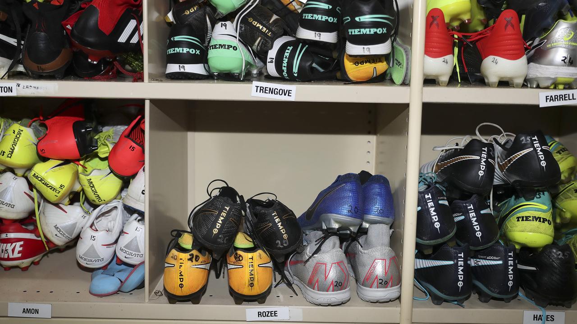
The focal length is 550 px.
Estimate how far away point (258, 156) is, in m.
1.06
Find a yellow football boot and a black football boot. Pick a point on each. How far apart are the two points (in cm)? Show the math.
Yellow football boot: at (99, 174), depth ≈ 92.4 cm
Black football boot: at (432, 216), depth ≈ 82.9 cm
Difference across the image ≈ 54.0 cm
Depth difference = 92.4 - 82.9 = 9.5 cm
Distance = √(difference across the image² + depth difference²) = √(54.0² + 9.5²) = 54.8 cm
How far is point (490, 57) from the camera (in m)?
0.82
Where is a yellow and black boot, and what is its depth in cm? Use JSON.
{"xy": [185, 269], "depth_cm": 82.9}
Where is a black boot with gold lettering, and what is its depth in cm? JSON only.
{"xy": [217, 219], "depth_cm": 82.5}
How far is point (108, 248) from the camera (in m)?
0.90
